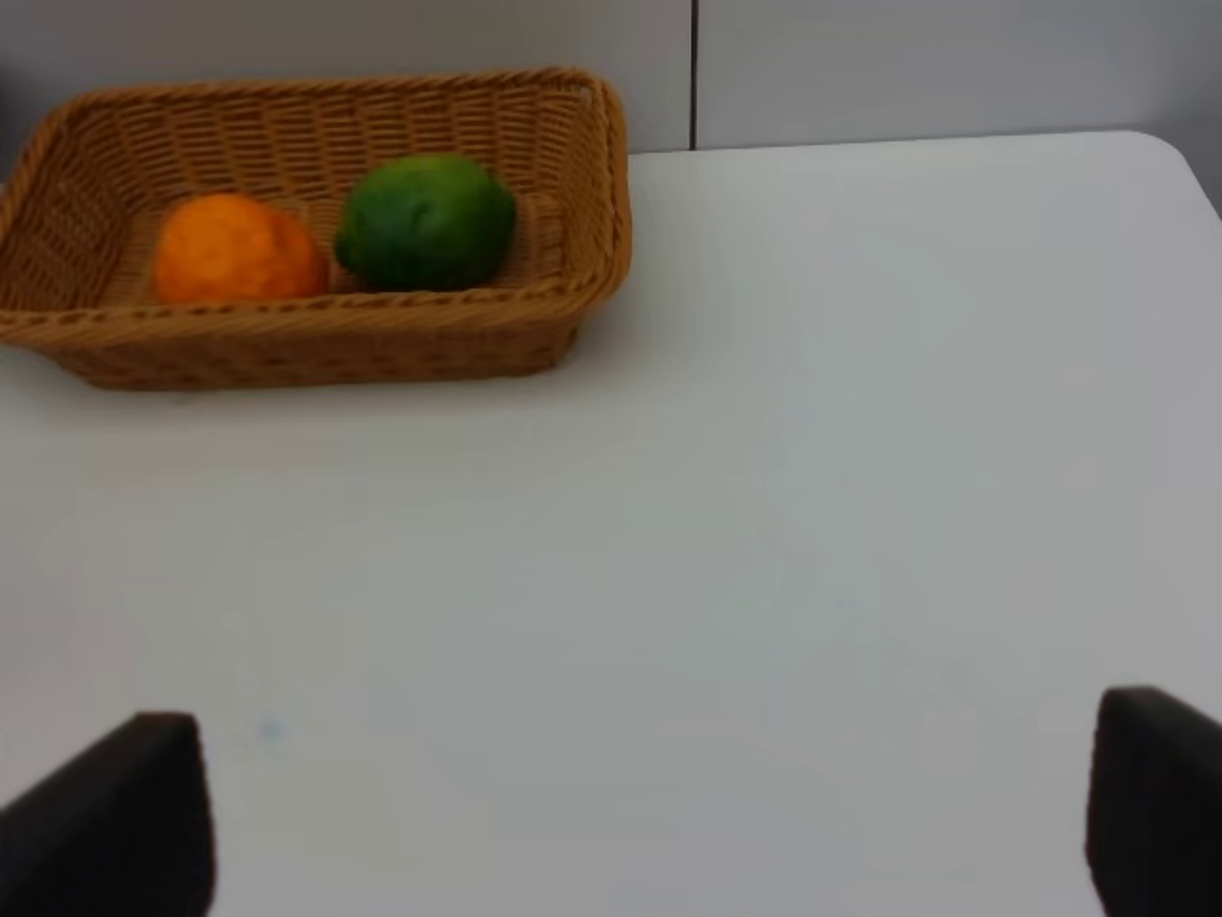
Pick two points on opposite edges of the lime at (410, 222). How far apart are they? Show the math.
True span ≈ 8.2 cm
Edge pixels: (342, 222), (514, 222)
Span in pixels = 514 - 342 = 172 px
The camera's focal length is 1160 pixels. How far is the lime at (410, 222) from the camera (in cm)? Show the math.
Distance = focal length * true span / span in pixels = 1160 * 8.2 / 172 = 55.3 cm
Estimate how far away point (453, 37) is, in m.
0.634
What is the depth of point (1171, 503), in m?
0.491
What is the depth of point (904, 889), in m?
0.382
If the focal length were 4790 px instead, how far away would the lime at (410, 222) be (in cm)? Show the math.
Distance = focal length * true span / span in pixels = 4790 * 8.2 / 172 = 228.4 cm
